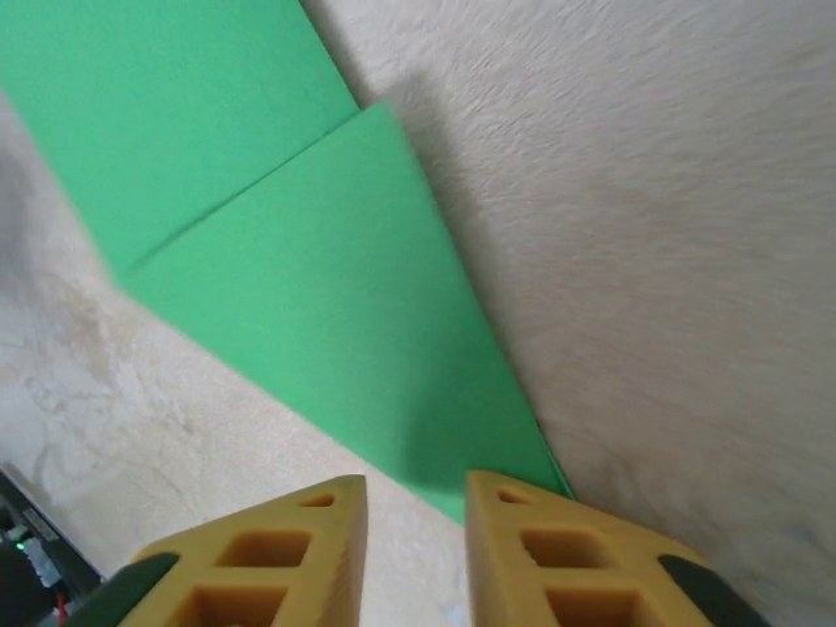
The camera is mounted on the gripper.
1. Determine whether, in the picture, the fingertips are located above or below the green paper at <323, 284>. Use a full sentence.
In the picture, the fingertips are below the green paper at <323, 284>.
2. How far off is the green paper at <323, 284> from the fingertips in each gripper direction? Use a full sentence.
Getting the fingertips onto the green paper at <323, 284> requires moving 1.8 centimeters to the left, 3.4 centimeters up and 1.8 centimeters forward.
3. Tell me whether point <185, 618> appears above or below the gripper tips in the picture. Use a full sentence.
In the picture, point <185, 618> is below the gripper tips.
